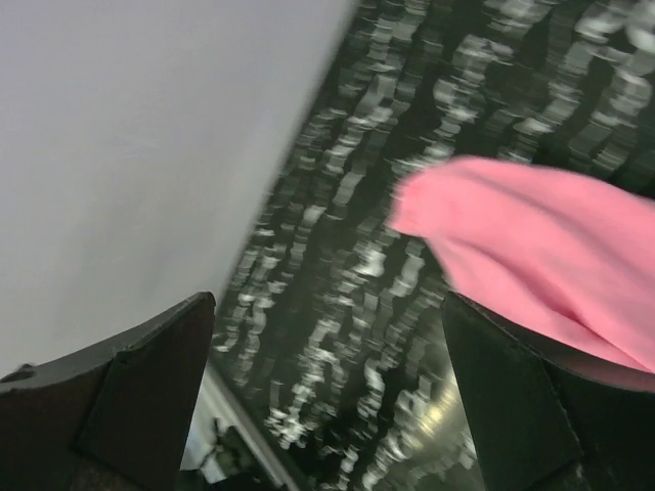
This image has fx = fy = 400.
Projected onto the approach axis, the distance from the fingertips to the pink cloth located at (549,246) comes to 6.2 inches.
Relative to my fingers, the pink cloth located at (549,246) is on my right.
